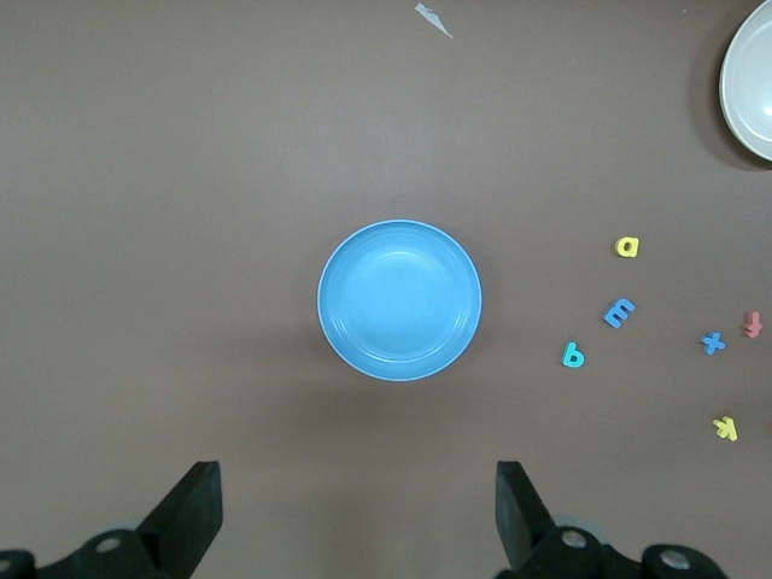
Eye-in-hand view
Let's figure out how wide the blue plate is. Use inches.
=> about 7.7 inches
